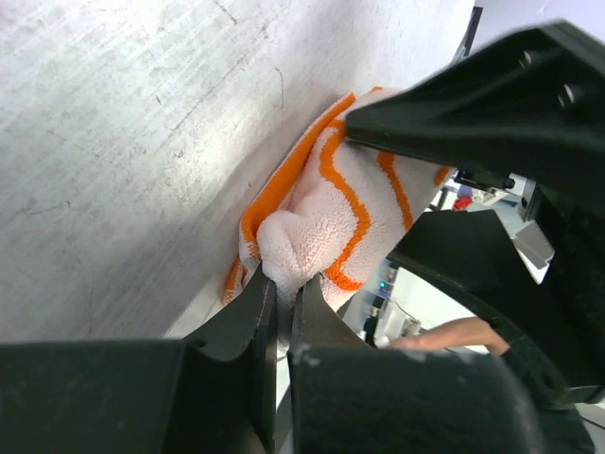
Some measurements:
(1) For the next grasp on the towel located at (335, 208), shift left or shift right?
(A) left
(B) right
Solution: (B)
(2) Along the approach direction, how far must the gripper still advance to reach the towel located at (335, 208)?
Solution: 18 mm
